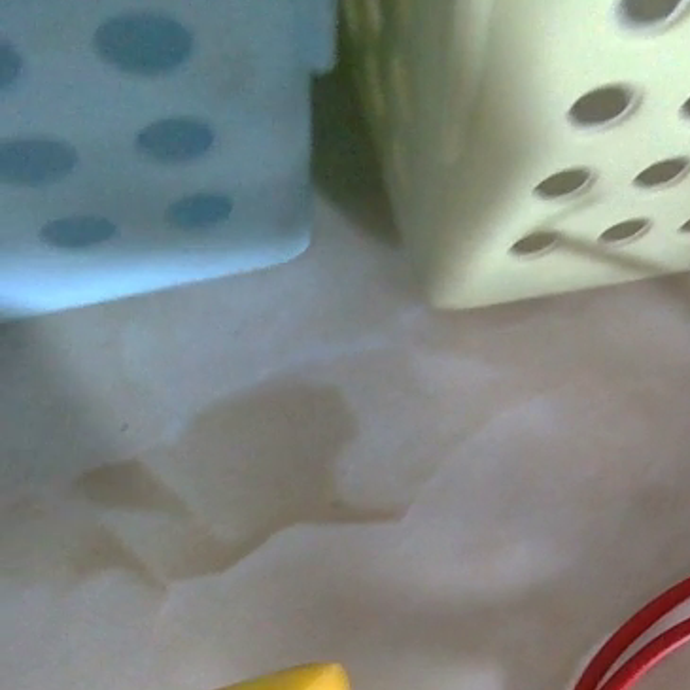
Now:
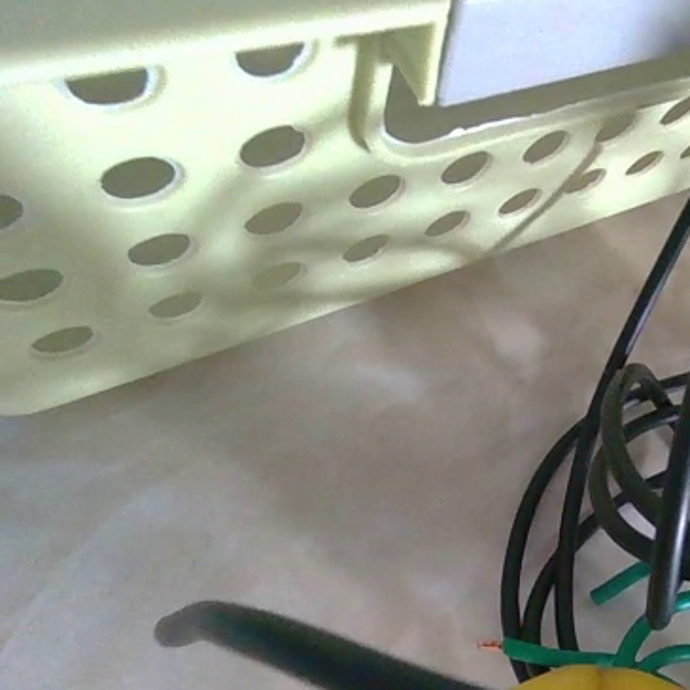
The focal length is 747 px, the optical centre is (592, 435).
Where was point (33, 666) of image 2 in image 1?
[427, 535]
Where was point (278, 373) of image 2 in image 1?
[644, 316]
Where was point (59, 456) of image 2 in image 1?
[461, 353]
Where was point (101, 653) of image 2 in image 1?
[481, 537]
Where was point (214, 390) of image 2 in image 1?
[590, 320]
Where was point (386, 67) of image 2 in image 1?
out of view
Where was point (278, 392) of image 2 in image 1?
[643, 333]
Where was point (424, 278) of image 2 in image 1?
out of view
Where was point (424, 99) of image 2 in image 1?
out of view
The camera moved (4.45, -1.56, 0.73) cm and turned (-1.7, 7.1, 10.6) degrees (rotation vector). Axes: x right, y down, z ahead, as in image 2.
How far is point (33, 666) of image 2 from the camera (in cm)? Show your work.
Match in image 1: (427, 535)
Lens distortion: too large to triangulate
Estimated depth ≈ 10.8 cm
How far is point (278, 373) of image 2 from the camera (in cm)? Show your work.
Match in image 1: (644, 316)
Lens distortion: small
Without the rotation = (644, 316) rotated by (1.7, -7.1, -10.6) degrees = (527, 294)
Parallax in x = 527 - 278 = 249 px
Pixels from centre = 527 - 592 = -65 px
Depth = (focal length · move right - pixels from centre · move ahead) / parallax = (747 · 4.45 - (-65) · 0.73) / 249 = (3324.15 - (-47.45)) / 249 = 3371.6 / 249 = 13.5 cm
